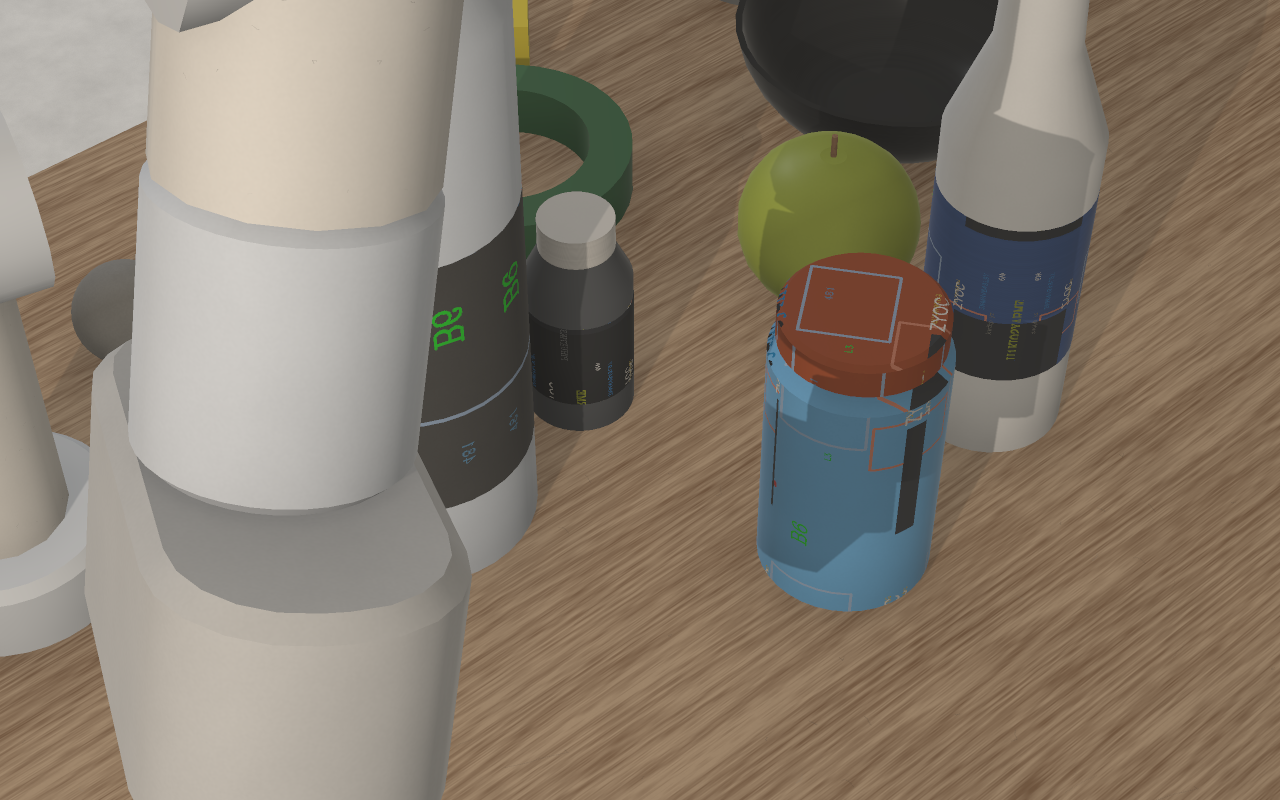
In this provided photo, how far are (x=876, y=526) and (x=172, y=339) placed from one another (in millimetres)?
440

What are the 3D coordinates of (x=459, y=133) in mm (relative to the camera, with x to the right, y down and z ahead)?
(-56, -83, 702)

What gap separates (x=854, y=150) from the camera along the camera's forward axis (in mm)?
912

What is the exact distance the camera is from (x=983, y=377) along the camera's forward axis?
86.0 centimetres

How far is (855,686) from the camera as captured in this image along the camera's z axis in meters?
0.808

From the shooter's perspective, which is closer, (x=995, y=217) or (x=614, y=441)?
(x=995, y=217)

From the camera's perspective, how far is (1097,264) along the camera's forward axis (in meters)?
0.966

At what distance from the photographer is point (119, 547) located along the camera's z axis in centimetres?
40.8

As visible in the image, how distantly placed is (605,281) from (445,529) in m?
0.452

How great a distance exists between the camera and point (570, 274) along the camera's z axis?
0.846m

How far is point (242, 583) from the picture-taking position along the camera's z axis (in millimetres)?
379

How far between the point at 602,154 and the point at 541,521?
195 mm

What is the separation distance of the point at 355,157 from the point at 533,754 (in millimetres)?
448

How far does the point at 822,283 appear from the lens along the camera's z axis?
76.9 centimetres

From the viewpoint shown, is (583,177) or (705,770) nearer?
(705,770)

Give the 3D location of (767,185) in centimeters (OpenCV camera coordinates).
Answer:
(5.1, -8.7, 91.0)

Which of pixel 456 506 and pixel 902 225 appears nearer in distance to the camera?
pixel 456 506

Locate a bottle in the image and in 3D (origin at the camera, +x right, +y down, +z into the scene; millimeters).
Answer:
(580, 314), at (-22, -32, 852)
